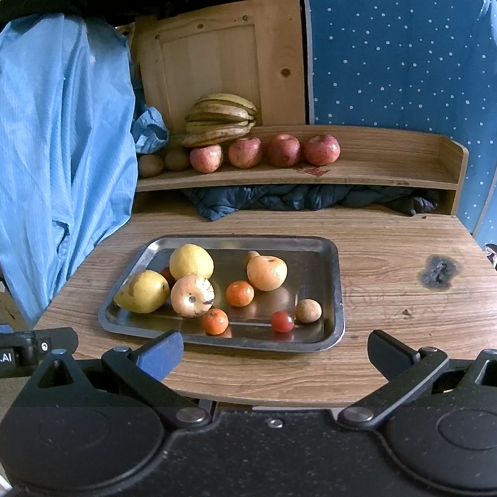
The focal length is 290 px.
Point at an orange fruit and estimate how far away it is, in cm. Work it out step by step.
Position in the image: (267, 272)
Edge pixels: (246, 269), (286, 277)
Apparent size = sqrt((286 - 246)^2 + (277 - 269)^2) = 41 px
Real size ≈ 4.9 cm
Distance from the camera = focal length * real size / apparent size = 290 * 4.9 / 41 = 34.7 cm
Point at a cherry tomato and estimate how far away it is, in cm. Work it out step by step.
Position in the image: (282, 320)
Edge pixels: (276, 311), (287, 333)
Apparent size = sqrt((287 - 276)^2 + (333 - 311)^2) = 25 px
Real size ≈ 2.5 cm
Distance from the camera = focal length * real size / apparent size = 290 * 2.5 / 25 = 29.0 cm
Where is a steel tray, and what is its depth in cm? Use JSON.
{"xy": [325, 253], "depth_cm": 40.5}
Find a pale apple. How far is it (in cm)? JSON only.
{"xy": [193, 295], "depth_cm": 31.1}
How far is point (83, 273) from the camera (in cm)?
40.8
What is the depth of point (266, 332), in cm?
30.8
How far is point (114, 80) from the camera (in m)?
0.431
